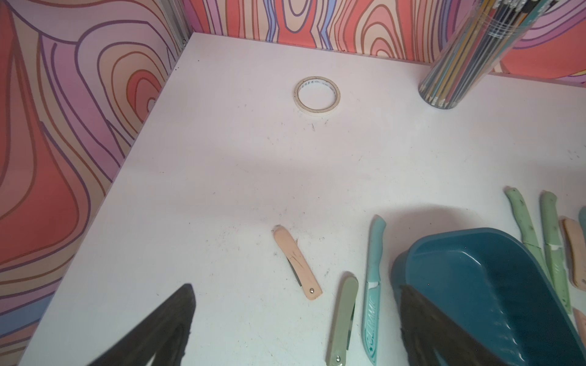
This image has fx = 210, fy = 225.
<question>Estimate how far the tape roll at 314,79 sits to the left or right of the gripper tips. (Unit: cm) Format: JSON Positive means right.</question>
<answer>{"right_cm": 4.2}</answer>
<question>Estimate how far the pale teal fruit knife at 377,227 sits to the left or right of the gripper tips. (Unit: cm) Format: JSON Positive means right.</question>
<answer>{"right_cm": 12.3}</answer>
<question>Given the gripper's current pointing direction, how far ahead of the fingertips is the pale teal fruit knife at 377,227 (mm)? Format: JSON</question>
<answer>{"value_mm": 176}</answer>
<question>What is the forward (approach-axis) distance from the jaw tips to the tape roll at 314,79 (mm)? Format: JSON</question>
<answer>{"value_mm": 397}</answer>
